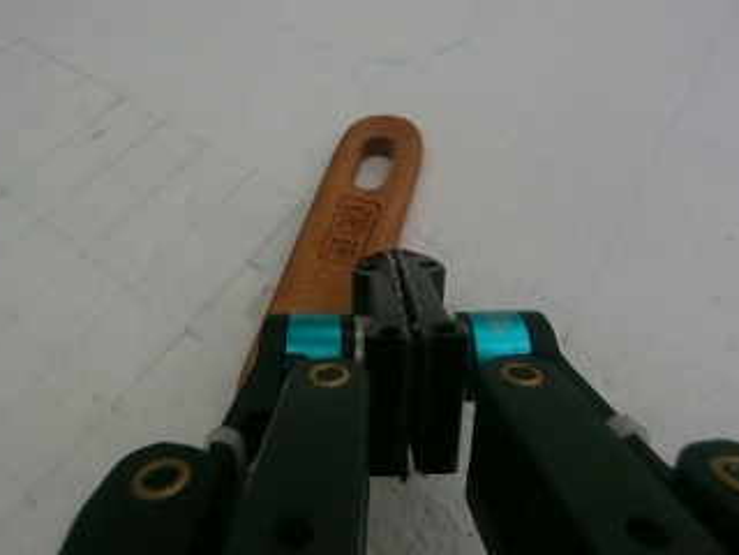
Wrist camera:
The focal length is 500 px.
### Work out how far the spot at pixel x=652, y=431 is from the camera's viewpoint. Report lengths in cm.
The camera is 11.0 cm from the spot at pixel x=652, y=431.

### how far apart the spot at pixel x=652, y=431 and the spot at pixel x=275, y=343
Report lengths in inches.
Around 3.3 in, point to point.

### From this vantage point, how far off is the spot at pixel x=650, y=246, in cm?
The depth is 13.4 cm.

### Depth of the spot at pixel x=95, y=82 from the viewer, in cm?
Roughly 16.6 cm.

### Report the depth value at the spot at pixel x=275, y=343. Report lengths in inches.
I'd estimate 3.1 in.

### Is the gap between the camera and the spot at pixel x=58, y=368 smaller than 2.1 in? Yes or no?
No.

